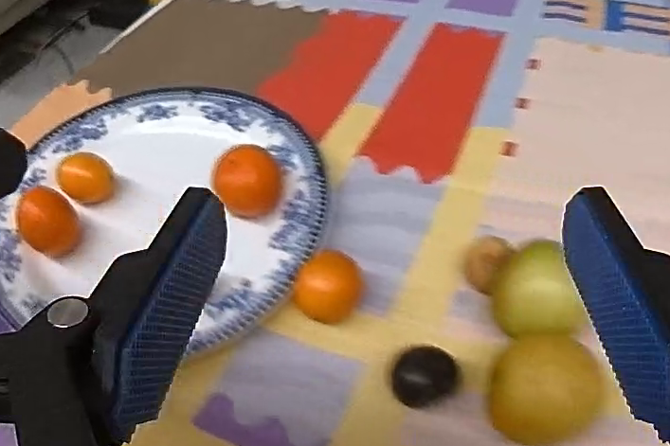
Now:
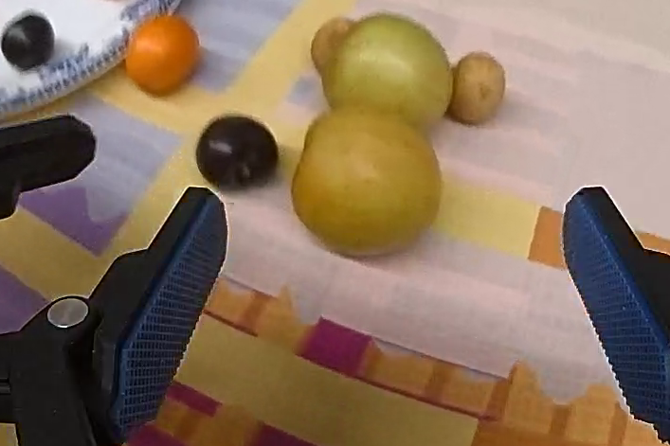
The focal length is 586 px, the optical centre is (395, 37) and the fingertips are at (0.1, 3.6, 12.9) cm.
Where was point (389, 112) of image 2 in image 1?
[560, 334]
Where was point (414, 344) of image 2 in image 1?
out of view
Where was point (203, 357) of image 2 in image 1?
out of view
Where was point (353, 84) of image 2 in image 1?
[526, 314]
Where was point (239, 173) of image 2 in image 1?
[429, 394]
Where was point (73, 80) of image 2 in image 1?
[247, 320]
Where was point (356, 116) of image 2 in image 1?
[538, 347]
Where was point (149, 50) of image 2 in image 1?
[320, 288]
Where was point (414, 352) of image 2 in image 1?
out of view
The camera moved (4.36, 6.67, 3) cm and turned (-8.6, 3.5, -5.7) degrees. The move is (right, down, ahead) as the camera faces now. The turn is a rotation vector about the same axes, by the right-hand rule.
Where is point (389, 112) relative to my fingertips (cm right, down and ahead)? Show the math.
In image 1: (560, 334)
Lens distortion: too large to triangulate
Depth ≈ 18.9 cm
Right of the camera = (x − centre x) × depth ÷ focal length = (389 − 395) × 18.9 ÷ 586 = -0.2 cm
Down from the camera = (y − centre y) × depth ÷ focal length = (112 − 37) × 18.9 ÷ 586 = 2.4 cm
From the fingertips = (right, down, depth) − fingertips = (-0.2, 2.4, 18.9) − (0.1, 3.6, 12.9) = (-0.3, -1.2, 6.0) cm
Between the fingers? no
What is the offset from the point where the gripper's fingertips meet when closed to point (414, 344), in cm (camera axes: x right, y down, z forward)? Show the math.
In image 1: out of view, so can't triangulate
Depth ≈ 16.7 cm
Right of the camera ≈ 0.6 cm
Down from the camera ≈ 9.7 cm
From the fingertips = (right, down, depth) − fingertips = (0.6, 9.7, 16.7) − (0.1, 3.6, 12.9) = (0.5, 6.1, 3.8) cm
Between the fingers? no
